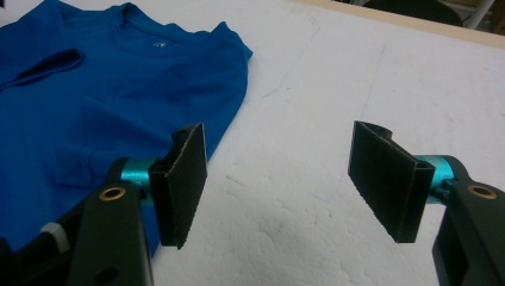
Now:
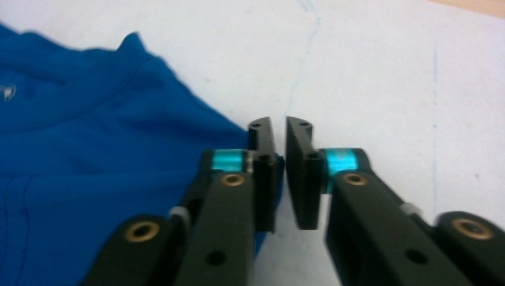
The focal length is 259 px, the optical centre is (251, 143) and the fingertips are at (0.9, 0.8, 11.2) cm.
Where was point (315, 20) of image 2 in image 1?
[317, 28]
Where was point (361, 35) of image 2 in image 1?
[343, 35]
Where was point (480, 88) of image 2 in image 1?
[407, 60]
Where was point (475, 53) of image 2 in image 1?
[409, 45]
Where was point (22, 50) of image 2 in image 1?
[167, 30]
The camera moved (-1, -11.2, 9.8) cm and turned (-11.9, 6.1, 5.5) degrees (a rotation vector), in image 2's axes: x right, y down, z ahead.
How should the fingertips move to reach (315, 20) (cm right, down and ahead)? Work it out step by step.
Same point in image 1: (317, 28)
Lens distortion: small
With the camera's turn undone = (317, 28) rotated by (11.9, -6.1, -5.5) degrees = (280, -46)
Parallax in y = -46 - 20 = -66 px
Pixels from centre = -46 - 143 = -189 px
Depth = (focal length * move down - pixels from centre * move ahead) / parallax = (259 * (-11.2) - (-189) * 9.8) / (-66) = (-2900.8 - (-1852.2)) / (-66) = -1048.6 / (-66) = 15.9 cm
Right of the camera = (x - centre x) * depth / focal length = (315 - 251) * 15.9 / 259 = 3.9 cm
Down from the camera = (y - centre y) * depth / focal length = (20 - 143) * 15.9 / 259 = -7.6 cm
From the fingertips = (right, down, depth) - fingertips = (3.9, -7.6, 15.9) - (0.9, 0.8, 11.2) = (3.0, -8.4, 4.7) cm
Is that point where the fingertips would close? no
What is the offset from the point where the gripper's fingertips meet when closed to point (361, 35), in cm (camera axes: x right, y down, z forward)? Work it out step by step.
Same point in image 1: (343, 35)
Lens distortion: small
With the camera's turn undone = (343, 35) rotated by (11.9, -6.1, -5.5) degrees = (308, -39)
Parallax in y = -39 - 35 = -74 px
Pixels from centre = -39 - 143 = -182 px
Depth = (focal length * move down - pixels from centre * move ahead) / parallax = (259 * (-11.2) - (-182) * 9.8) / (-74) = (-2900.8 - (-1783.6)) / (-74) = -1117.2 / (-74) = 15.1 cm
Right of the camera = (x - centre x) * depth / focal length = (361 - 251) * 15.1 / 259 = 6.4 cm
Down from the camera = (y - centre y) * depth / focal length = (35 - 143) * 15.1 / 259 = -6.3 cm
From the fingertips = (right, down, depth) - fingertips = (6.4, -6.3, 15.1) - (0.9, 0.8, 11.2) = (5.5, -7.1, 3.9) cm
Is that point where the fingertips would close? no
